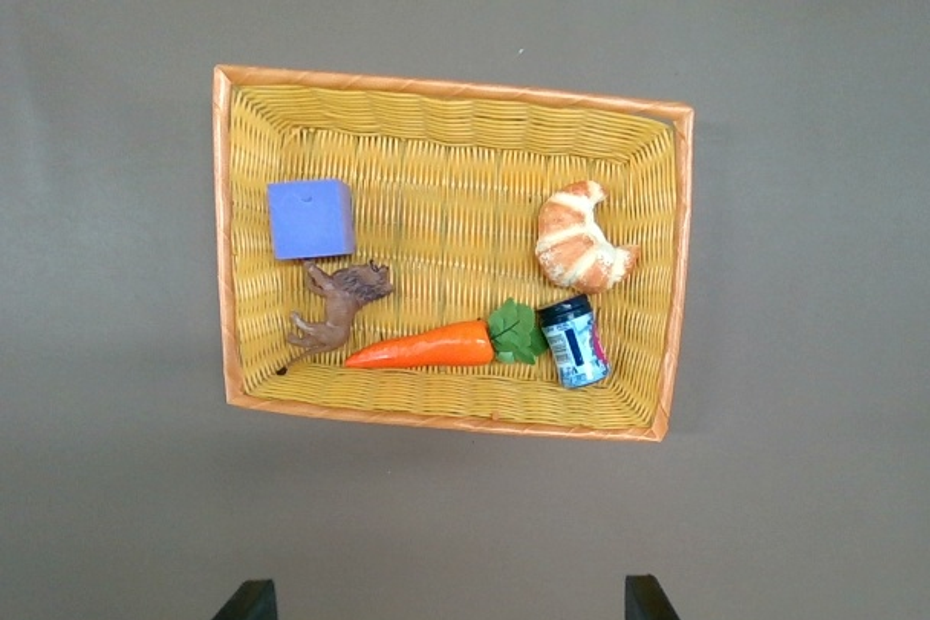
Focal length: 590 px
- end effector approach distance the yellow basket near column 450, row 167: 15.8 inches
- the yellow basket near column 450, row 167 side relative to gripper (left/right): Left
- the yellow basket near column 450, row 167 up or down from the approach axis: Up
